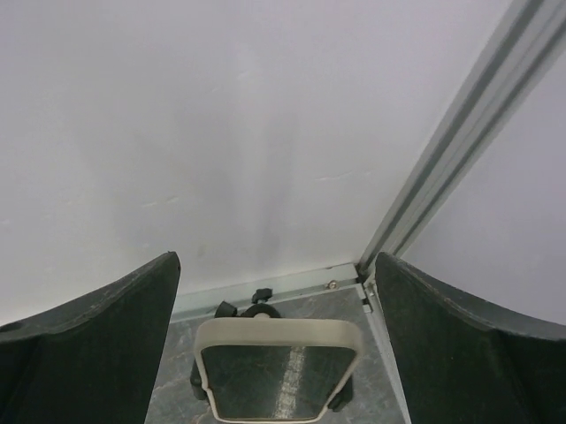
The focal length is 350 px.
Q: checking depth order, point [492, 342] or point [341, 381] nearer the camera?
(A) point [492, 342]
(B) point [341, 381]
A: A
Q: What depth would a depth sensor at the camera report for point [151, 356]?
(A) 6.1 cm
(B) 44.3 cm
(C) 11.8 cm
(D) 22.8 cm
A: C
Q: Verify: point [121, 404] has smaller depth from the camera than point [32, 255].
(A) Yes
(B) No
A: A
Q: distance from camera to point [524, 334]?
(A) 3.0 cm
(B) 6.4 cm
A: B
